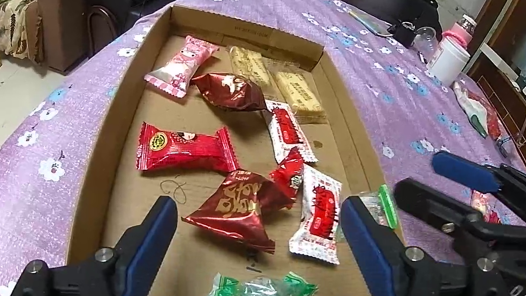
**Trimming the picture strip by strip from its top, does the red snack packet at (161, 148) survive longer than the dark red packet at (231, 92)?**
yes

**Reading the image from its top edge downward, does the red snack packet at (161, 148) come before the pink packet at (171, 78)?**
no

